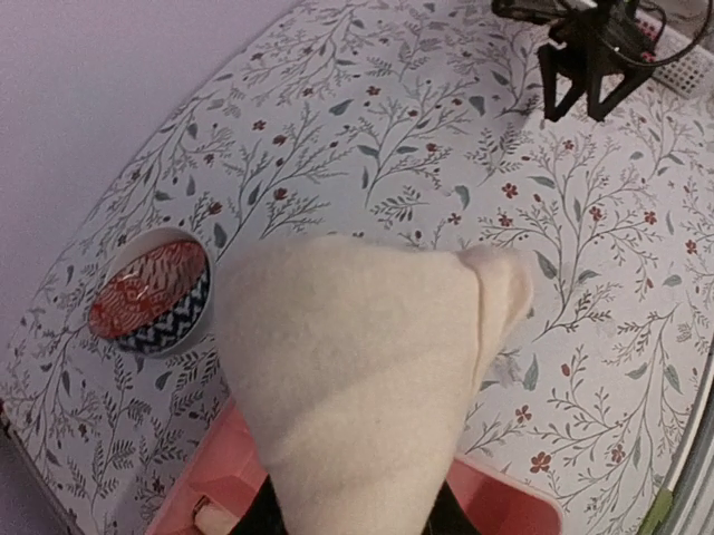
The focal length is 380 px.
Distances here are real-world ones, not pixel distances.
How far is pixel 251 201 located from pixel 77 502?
393 millimetres

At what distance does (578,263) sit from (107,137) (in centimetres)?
55.0

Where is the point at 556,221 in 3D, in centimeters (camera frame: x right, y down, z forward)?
(19.8, -4.0, 33.6)

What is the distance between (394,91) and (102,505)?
569 mm

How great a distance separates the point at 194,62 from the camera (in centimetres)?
44.5

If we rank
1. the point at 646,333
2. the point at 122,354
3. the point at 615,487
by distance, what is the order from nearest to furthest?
the point at 615,487, the point at 646,333, the point at 122,354

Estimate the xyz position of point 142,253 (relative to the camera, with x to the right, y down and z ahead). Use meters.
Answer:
(-0.201, -0.008, 0.323)

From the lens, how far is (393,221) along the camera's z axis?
1.170 feet

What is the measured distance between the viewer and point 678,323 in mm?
279

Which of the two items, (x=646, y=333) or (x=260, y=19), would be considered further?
(x=260, y=19)

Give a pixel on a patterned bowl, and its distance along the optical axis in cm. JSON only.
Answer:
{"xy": [151, 294], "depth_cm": 32.6}

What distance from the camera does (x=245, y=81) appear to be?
46.2 centimetres

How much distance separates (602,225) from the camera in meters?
0.328

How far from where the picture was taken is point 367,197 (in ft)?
1.212

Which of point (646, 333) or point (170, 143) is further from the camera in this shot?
point (170, 143)

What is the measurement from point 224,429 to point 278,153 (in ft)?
0.956

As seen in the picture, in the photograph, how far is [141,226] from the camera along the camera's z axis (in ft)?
1.293

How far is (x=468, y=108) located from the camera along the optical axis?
0.399m
